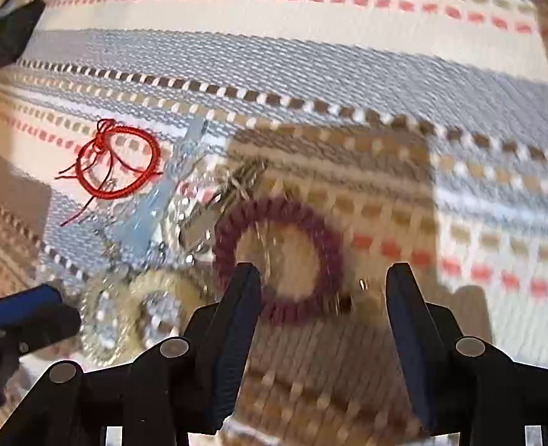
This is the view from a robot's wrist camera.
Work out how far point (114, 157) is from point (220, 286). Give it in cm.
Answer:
Approx. 10.6 cm.
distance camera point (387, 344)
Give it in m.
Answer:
Approx. 0.146 m.
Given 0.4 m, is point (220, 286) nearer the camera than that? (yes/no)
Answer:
Yes.
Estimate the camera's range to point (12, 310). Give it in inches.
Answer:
Approx. 6.9 in.
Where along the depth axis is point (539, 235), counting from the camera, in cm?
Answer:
Approx. 13.1 cm.
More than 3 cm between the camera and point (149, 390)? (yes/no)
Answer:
Yes.
